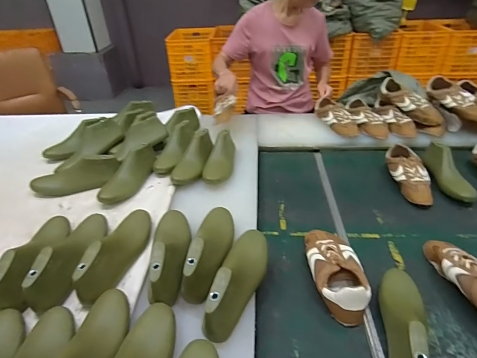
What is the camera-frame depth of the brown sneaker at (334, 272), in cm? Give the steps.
Edges: (319, 230), (359, 325)
True span across the line of sight: about 22.4 cm
Apparent span = sqrt((359 - 319)^2 + (325 - 230)^2) = 103 px
Focal length: about 320 px
Distance = focal length * true span / apparent span = 320 * 22.4 / 103 = 69.6 cm
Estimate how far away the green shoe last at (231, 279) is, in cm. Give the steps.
Edges: (263, 234), (205, 336)
True span across the line of sight: about 22.5 cm
Apparent span = sqrt((263 - 205)^2 + (336 - 234)^2) = 117 px
Distance = focal length * true span / apparent span = 320 * 22.5 / 117 = 61.5 cm
